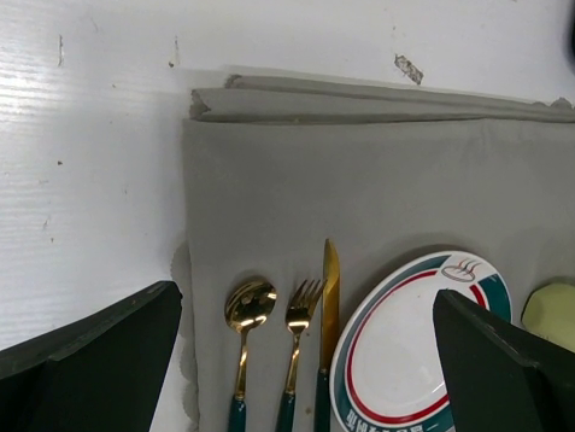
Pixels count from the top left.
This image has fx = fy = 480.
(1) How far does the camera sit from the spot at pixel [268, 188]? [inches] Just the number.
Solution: 13.0
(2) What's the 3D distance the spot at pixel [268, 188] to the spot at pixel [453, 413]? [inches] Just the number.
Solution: 9.0
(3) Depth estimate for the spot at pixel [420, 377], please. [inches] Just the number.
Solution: 17.3
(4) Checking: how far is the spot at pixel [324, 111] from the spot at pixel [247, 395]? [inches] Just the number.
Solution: 8.9
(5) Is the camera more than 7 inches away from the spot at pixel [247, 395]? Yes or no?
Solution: Yes
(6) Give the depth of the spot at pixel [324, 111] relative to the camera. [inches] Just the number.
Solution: 13.2
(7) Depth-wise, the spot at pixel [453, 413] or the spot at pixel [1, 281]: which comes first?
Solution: spot at pixel [453, 413]
